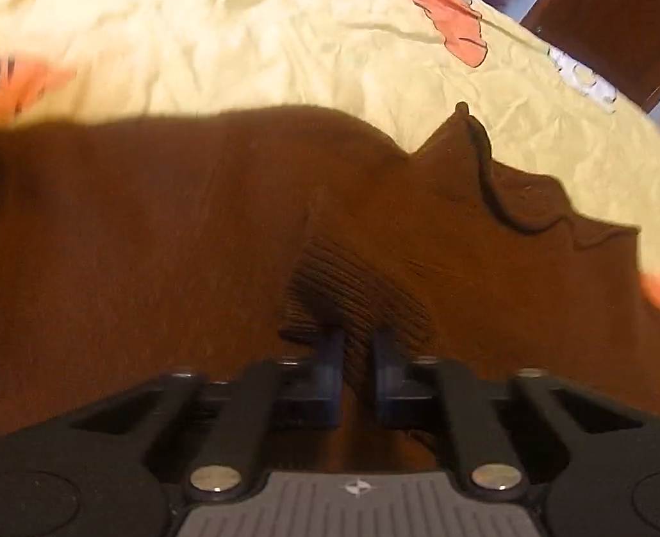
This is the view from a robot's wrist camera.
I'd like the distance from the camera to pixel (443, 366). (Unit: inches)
approx. 3.9 inches

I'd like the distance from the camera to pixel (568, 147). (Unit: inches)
approx. 12.7 inches

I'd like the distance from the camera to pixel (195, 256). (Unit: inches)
approx. 6.0 inches

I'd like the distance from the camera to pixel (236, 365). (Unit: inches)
approx. 5.5 inches

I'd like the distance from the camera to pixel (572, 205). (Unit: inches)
approx. 11.0 inches

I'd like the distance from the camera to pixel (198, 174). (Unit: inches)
approx. 6.6 inches

